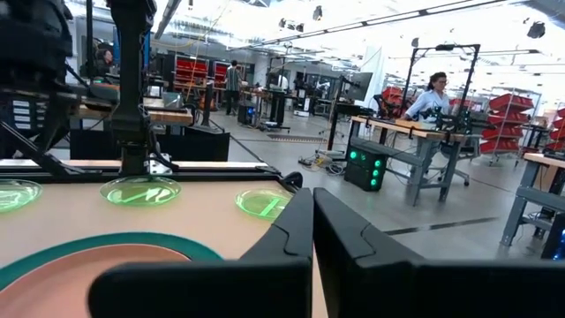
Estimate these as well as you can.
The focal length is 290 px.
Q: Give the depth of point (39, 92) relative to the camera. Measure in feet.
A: 1.1 feet.
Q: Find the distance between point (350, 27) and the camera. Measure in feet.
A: 17.6 feet.
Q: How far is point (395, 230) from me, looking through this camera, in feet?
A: 8.5 feet.
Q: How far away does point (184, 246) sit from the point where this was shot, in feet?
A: 1.2 feet.
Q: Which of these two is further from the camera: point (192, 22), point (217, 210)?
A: Point (192, 22).
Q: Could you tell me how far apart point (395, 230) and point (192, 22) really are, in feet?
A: 15.8 feet.
